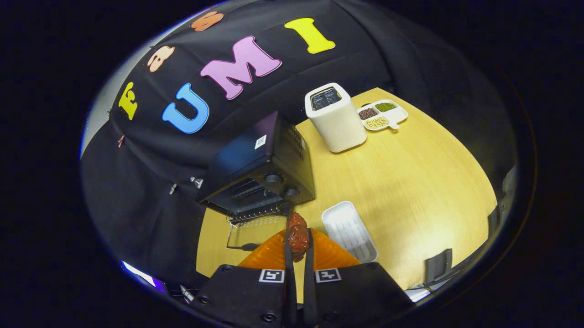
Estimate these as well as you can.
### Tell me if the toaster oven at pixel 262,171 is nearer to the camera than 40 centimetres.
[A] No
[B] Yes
B

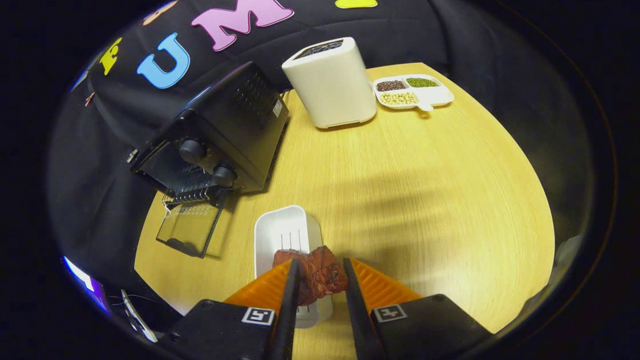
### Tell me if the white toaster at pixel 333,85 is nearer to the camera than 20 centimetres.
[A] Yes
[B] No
B

